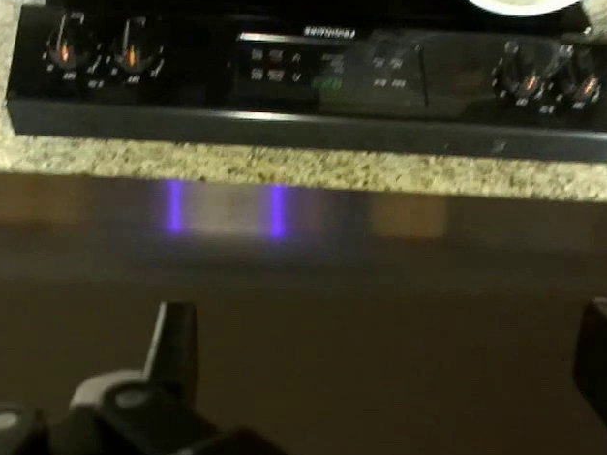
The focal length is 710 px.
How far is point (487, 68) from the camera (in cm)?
90.1
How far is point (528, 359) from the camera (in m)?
0.26
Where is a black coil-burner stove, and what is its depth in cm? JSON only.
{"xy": [265, 48], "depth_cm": 87.2}
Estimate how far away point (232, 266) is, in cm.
24.1
